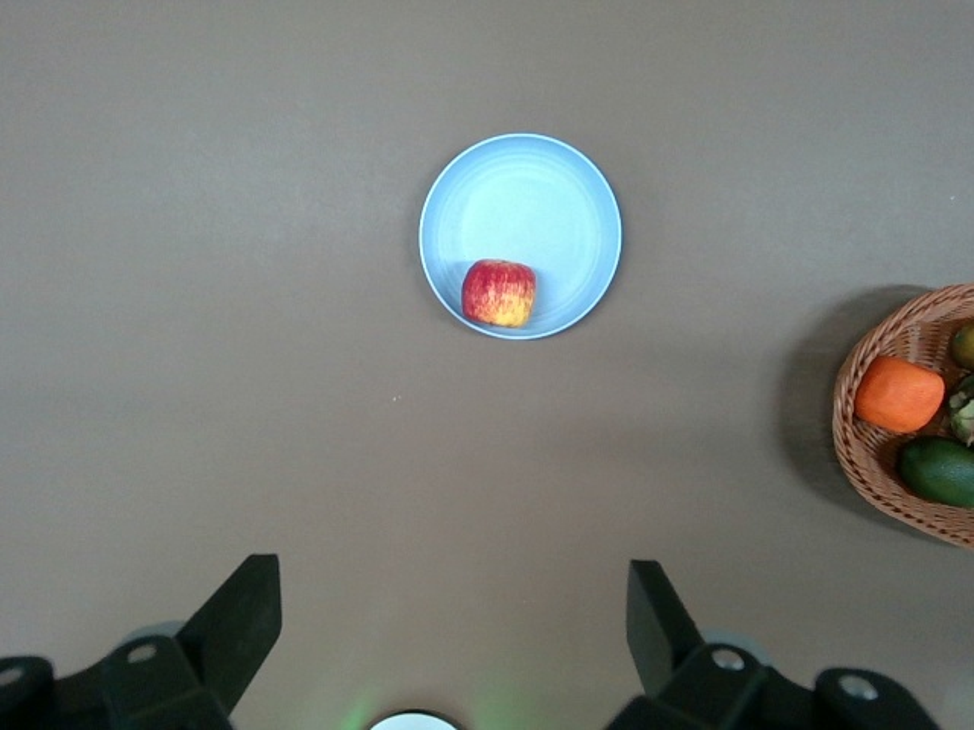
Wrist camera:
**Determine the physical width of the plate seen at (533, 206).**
around 20.1 centimetres

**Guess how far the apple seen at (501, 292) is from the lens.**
around 54.7 centimetres

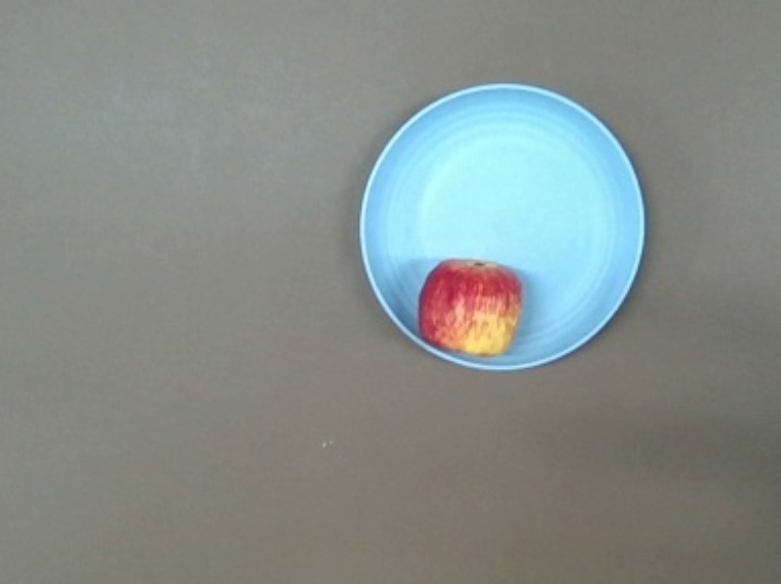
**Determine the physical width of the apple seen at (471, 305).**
around 7.1 centimetres

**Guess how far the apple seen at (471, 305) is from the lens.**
around 52.6 centimetres

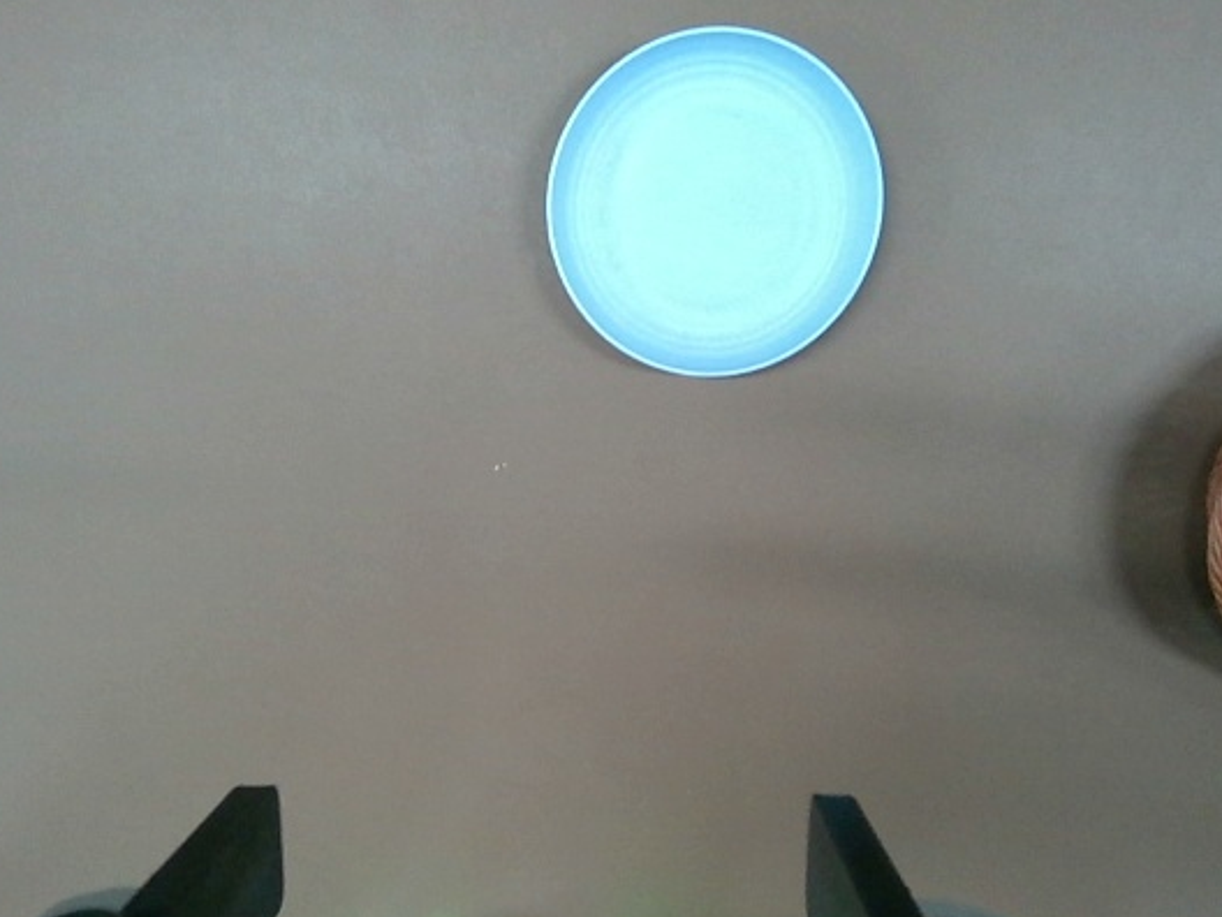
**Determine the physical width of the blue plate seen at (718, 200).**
around 20.0 centimetres

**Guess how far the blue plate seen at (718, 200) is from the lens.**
around 54.7 centimetres

